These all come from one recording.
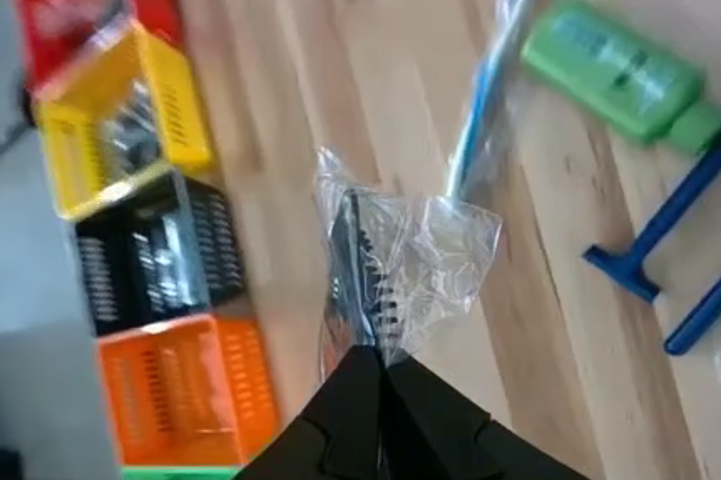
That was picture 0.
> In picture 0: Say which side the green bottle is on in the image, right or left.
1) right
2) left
1
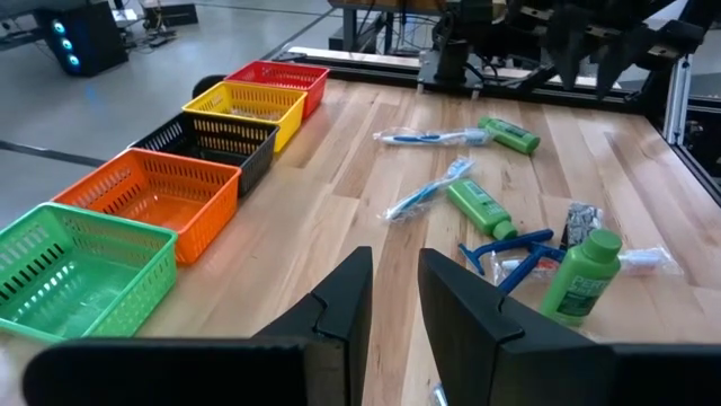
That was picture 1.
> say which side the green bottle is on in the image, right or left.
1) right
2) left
1
